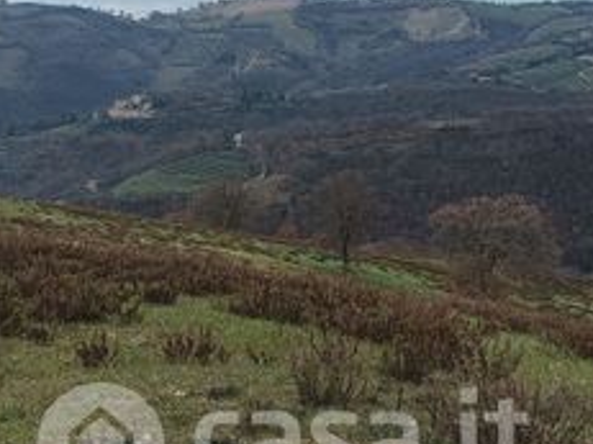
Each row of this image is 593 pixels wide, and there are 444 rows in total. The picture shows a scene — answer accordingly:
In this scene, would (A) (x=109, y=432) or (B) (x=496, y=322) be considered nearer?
(A) (x=109, y=432)

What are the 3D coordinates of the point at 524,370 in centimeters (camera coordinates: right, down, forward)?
(293, 191, 1385)

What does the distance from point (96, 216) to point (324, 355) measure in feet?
147

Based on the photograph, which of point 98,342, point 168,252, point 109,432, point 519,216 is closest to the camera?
point 109,432

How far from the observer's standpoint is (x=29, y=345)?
1425cm

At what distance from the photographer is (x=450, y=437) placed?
9726mm

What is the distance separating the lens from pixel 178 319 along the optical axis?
16.7 metres

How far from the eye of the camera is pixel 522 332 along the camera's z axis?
1776 cm

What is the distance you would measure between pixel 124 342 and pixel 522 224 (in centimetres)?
4421

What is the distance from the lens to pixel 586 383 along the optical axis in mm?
12994

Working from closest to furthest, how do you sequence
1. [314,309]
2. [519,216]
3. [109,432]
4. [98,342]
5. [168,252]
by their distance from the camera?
[109,432]
[98,342]
[314,309]
[168,252]
[519,216]

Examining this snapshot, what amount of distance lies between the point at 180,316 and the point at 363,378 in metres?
5.44

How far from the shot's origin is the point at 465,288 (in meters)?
44.3

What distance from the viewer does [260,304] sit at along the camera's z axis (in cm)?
1767

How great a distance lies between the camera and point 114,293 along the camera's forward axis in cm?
1732

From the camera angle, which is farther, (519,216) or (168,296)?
(519,216)

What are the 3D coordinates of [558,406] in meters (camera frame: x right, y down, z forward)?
(2.42, 1.71, 9.98)

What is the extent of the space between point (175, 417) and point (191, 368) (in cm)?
235

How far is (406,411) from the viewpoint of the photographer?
438 inches

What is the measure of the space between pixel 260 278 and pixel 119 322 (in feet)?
18.4

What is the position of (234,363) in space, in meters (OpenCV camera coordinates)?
(-0.78, 1.79, 13.60)

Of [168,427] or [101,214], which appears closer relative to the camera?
[168,427]

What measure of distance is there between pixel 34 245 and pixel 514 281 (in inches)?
1671
